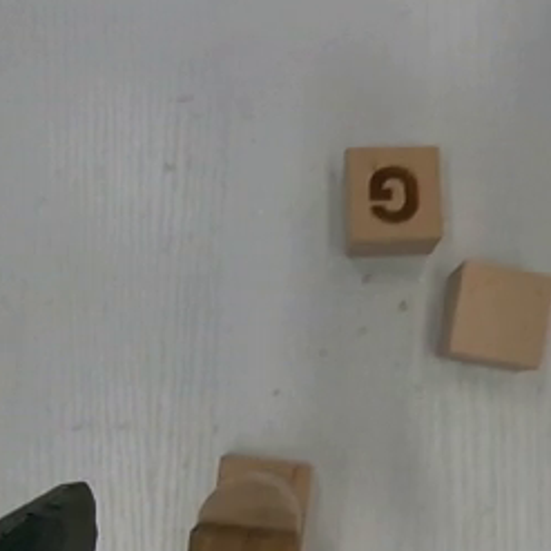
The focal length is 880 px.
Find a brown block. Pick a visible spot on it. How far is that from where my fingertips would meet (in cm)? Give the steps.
Where the fingertips would meet: pixel (364, 481), depth ≈ 14.9 cm
Brown block: pixel (391, 184), depth ≈ 27.2 cm
Ahead = object depth − fingertip depth = 27.2 − 14.9 = 12.3 cm
Right of the fingertips ≈ 0.7 cm
Down from the fingertips ≈ -7.7 cm
Total distance = √(ahead² + right² + down²) = √(12.3² + 0.7² + (-7.7)²) = 14.5 cm
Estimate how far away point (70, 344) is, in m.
0.29
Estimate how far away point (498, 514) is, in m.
0.30
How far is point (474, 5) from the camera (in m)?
0.30
